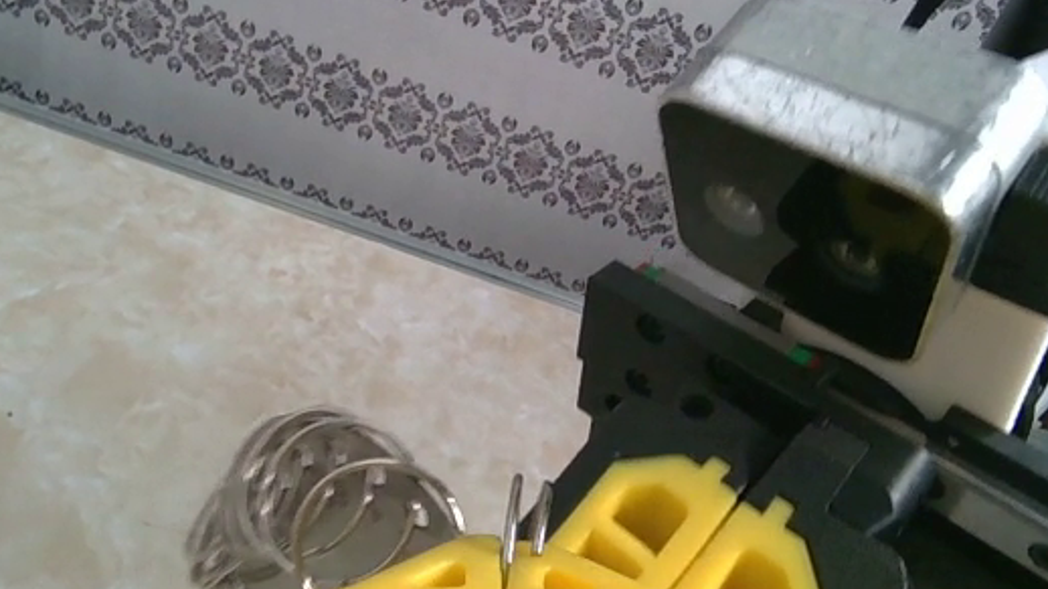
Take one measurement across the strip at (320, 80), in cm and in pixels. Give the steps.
Actual size: about 5.9 cm
Opposite edges: (308, 115), (330, 54)
Apparent size = sqrt((330 - 308)^2 + (115 - 54)^2) = 65 px
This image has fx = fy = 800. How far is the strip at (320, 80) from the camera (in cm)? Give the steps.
Distance = focal length * actual size / apparent size = 800 * 5.9 / 65 = 72.6 cm
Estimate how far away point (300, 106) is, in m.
0.71
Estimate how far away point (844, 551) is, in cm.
11.9
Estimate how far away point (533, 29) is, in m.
0.65
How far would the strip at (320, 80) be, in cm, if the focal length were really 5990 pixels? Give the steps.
Distance = focal length * actual size / apparent size = 5990 * 5.9 / 65 = 543.7 cm
